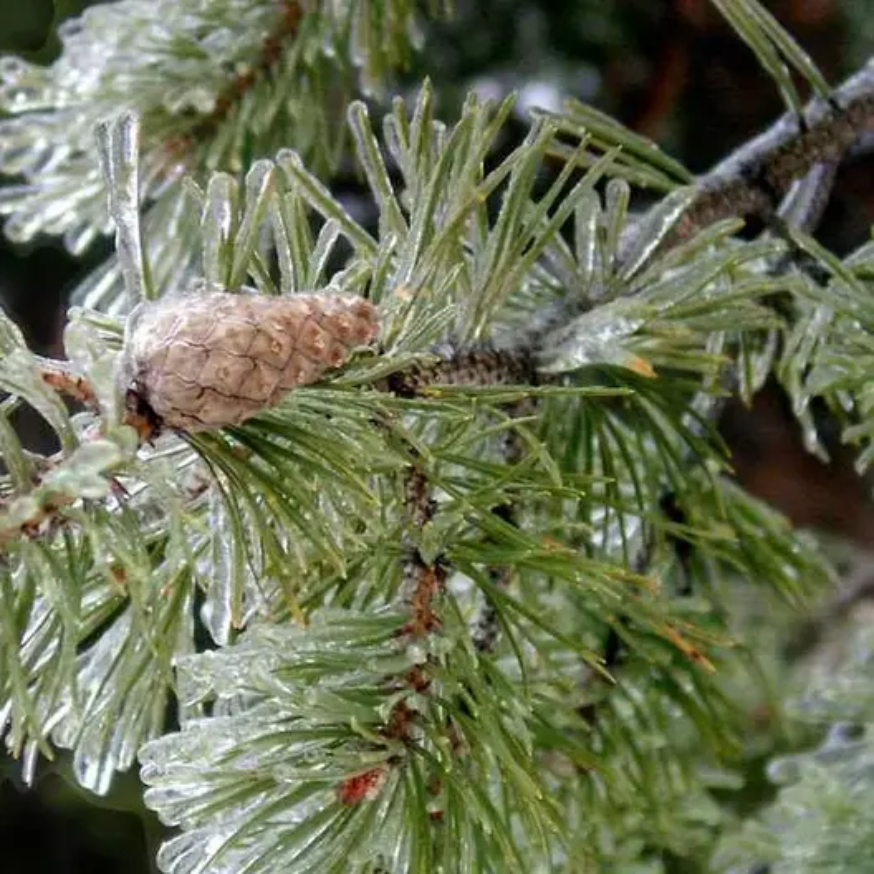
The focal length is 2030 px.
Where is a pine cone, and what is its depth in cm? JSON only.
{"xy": [237, 353], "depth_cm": 36.1}
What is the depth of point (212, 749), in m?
0.40
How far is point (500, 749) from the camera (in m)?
0.40
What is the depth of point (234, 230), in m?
0.40
